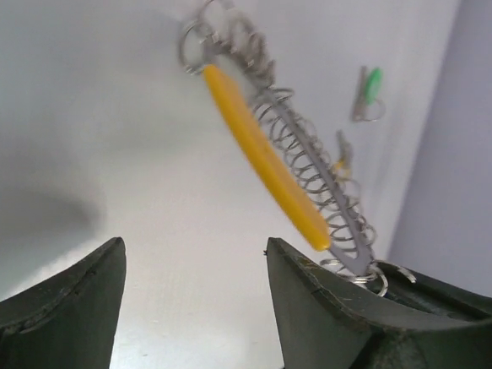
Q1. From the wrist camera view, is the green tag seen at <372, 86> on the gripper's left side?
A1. No

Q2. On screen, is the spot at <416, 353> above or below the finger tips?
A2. Below

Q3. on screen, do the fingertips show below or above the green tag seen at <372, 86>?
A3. Below

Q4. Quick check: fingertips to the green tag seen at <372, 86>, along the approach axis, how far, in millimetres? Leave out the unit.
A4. 246

